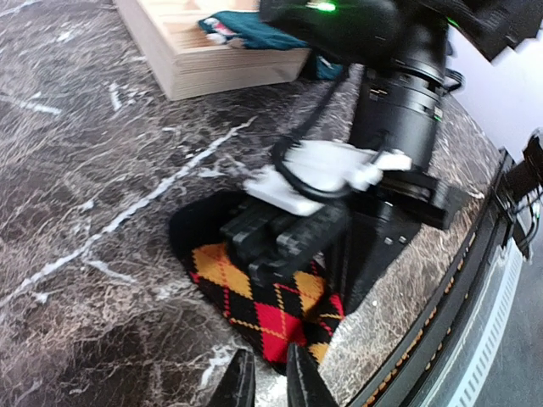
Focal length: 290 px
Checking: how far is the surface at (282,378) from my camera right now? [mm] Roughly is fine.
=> It's about 167 millimetres away.
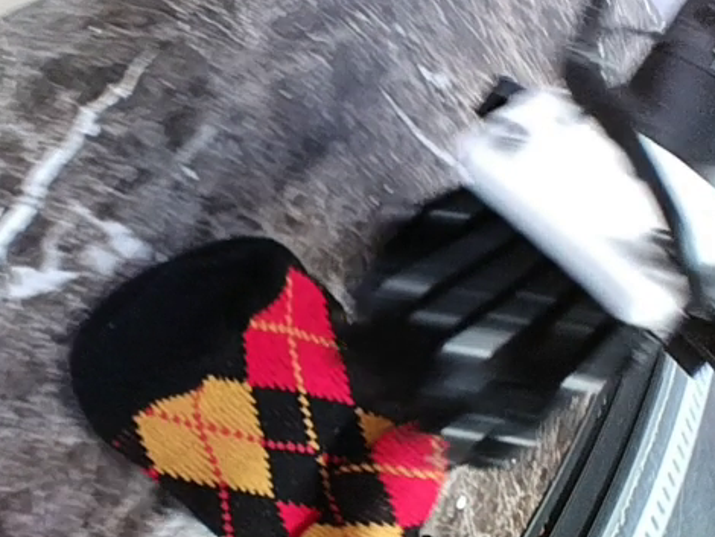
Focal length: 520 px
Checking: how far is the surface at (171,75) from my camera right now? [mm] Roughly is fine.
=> It's about 162 millimetres away.
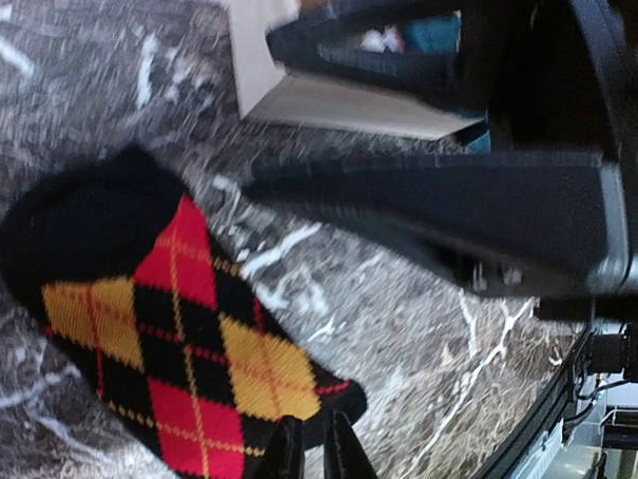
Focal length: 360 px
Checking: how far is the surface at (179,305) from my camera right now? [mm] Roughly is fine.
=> It's about 129 millimetres away.
